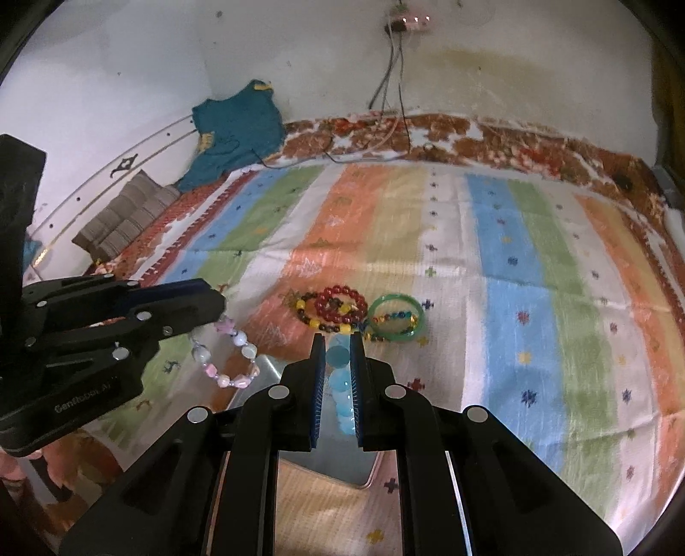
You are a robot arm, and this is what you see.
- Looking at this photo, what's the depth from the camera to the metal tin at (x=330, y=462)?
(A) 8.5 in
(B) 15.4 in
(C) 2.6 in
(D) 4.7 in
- A
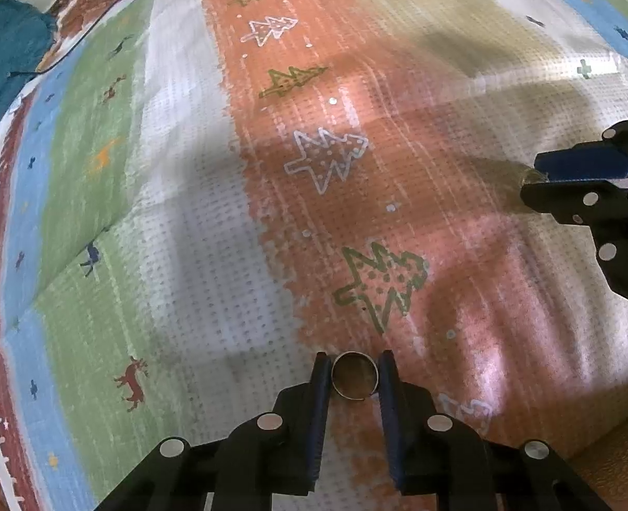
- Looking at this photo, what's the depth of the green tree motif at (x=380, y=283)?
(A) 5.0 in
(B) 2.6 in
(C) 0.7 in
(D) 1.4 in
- A
